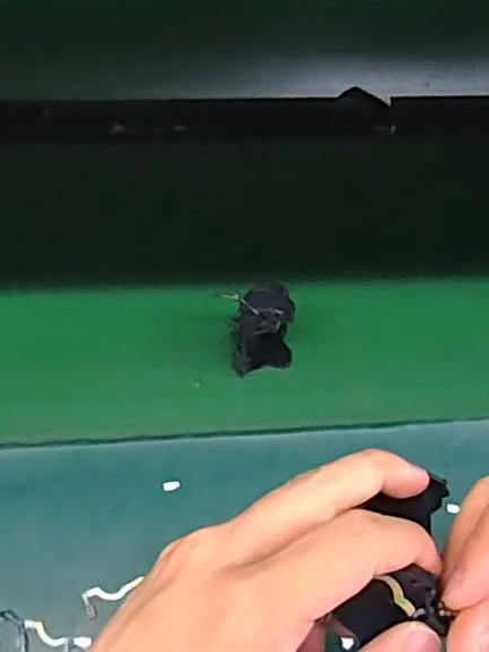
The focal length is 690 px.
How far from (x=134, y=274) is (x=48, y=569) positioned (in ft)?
0.98

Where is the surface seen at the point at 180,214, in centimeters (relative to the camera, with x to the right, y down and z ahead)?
(-6.1, -10.7, 68.5)

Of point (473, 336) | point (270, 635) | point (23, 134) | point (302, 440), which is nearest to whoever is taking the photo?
point (270, 635)

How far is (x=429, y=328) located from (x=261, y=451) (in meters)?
0.18

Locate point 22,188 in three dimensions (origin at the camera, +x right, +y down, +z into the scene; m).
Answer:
(-0.201, -0.123, 0.645)

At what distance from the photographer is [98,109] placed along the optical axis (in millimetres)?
650

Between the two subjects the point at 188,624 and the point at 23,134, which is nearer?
the point at 188,624

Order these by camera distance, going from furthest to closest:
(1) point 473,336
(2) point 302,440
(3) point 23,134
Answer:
(3) point 23,134
(1) point 473,336
(2) point 302,440

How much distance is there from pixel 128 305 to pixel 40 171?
16.9 centimetres

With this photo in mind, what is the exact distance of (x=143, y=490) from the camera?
487 millimetres

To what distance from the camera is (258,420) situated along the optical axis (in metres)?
0.51

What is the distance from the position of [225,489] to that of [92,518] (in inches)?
3.71

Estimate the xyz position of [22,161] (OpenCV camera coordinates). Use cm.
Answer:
(-20.1, -14.8, 64.8)

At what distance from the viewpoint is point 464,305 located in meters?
0.58

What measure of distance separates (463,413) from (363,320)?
0.11 meters

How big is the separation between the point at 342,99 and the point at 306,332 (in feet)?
0.86

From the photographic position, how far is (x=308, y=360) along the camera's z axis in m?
0.55

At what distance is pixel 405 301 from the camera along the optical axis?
58.3 centimetres

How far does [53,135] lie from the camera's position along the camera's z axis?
2.132 ft

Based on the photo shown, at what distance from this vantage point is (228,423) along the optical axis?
0.51 metres

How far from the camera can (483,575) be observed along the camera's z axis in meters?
0.22

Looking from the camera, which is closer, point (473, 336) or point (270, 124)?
point (473, 336)
